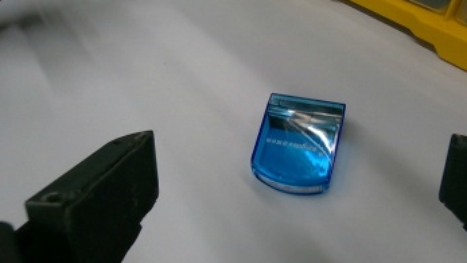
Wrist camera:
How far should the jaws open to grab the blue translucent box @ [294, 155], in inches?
1.8 in.

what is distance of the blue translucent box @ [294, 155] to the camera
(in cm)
16.9 cm.

